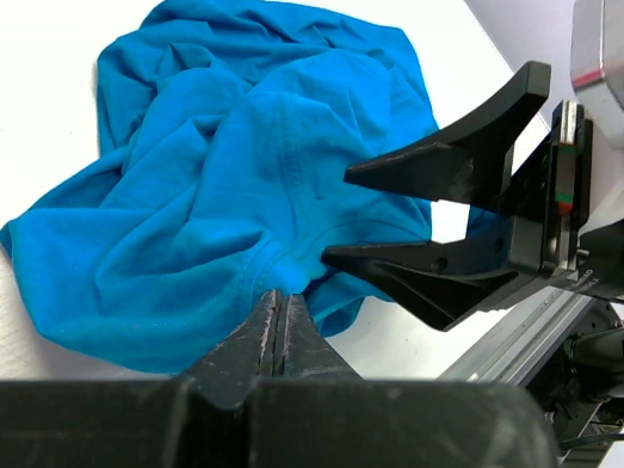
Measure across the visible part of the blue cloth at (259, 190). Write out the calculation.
Real span ~ 23.0 cm
Edge pixels: (78, 173), (429, 207)
Span in the image = sqrt((429 - 78)**2 + (207 - 173)**2) = 353 px
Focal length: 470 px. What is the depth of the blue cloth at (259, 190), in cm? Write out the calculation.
Distance from the camera = focal length * real span / span in the image = 470 * 23.0 / 353 = 30.6 cm
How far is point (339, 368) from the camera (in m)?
0.09
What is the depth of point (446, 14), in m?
0.59
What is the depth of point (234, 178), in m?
0.30
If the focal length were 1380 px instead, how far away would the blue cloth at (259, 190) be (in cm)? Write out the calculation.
Distance from the camera = focal length * real span / span in the image = 1380 * 23.0 / 353 = 89.9 cm
